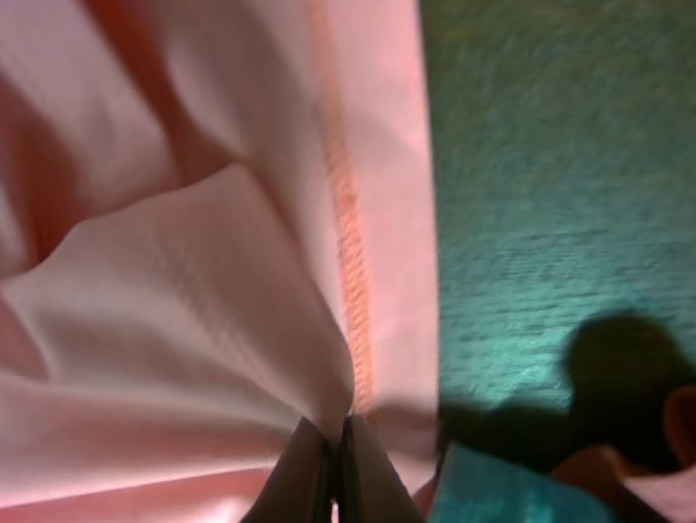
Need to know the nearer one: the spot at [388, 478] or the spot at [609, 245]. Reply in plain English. The spot at [388, 478].
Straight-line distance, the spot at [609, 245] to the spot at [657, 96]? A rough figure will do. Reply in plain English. My estimate is 3 cm.
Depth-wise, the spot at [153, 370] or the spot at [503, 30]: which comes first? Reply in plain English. The spot at [503, 30] is closer to the camera.
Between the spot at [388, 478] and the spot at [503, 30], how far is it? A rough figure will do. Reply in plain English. They're about 7 cm apart.
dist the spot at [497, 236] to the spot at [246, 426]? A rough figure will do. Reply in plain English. I get 7 cm.
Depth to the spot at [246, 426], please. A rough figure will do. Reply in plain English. 11 cm.
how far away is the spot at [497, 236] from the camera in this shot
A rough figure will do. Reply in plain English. That's 10 cm.
